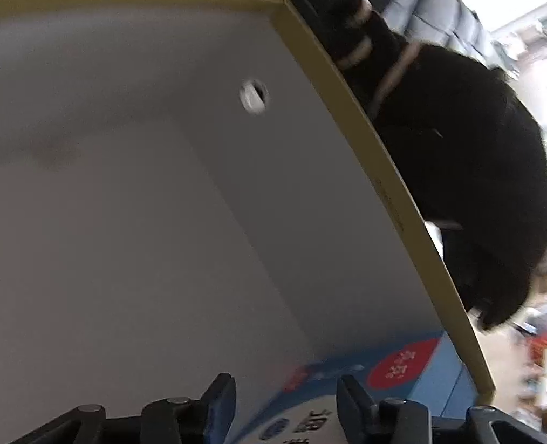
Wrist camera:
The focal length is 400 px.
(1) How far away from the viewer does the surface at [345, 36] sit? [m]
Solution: 0.679 m
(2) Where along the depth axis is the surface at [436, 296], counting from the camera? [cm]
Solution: 18.1 cm
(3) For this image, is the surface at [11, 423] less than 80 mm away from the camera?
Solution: no
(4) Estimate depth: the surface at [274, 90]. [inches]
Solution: 7.8 in
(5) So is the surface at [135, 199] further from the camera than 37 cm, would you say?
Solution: no
